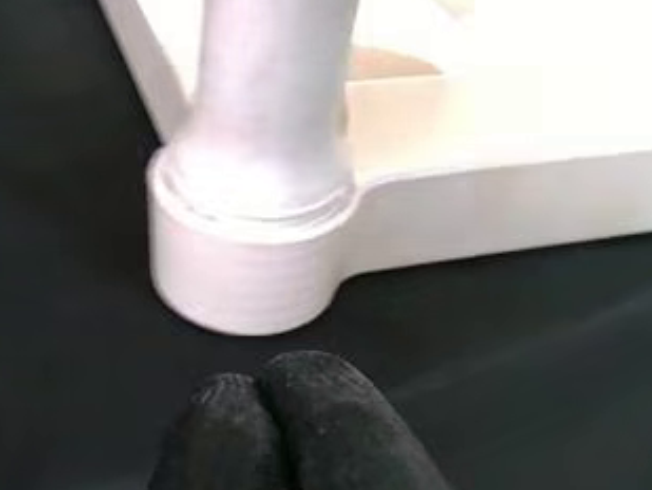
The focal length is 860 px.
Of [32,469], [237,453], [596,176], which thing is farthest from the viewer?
[596,176]

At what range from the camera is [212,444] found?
0.243ft

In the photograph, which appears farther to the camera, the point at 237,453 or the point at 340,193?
the point at 340,193

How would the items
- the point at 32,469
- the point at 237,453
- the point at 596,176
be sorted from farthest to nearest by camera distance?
the point at 596,176 → the point at 32,469 → the point at 237,453

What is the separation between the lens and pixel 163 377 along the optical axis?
0.225 metres

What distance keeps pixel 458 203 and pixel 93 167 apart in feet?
0.398

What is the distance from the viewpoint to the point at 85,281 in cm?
24.7

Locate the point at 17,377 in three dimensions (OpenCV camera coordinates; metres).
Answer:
(-0.081, 0.035, 0.218)

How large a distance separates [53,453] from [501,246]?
0.500 ft

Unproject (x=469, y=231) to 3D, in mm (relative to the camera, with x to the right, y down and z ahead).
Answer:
(43, -4, 270)

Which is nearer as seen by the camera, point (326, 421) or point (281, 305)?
point (326, 421)

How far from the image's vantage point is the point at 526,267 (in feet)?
0.933

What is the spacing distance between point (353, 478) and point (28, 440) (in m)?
0.158

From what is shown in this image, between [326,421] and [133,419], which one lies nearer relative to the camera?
[326,421]

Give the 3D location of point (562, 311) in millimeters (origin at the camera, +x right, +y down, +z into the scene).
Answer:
(71, 21, 272)

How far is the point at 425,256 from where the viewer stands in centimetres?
26.7

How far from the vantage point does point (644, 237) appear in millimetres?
311

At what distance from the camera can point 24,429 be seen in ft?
0.677

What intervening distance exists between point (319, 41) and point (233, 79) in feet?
0.073

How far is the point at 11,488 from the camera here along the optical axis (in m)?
0.193

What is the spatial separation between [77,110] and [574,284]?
0.183 metres

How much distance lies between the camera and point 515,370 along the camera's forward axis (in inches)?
10.14
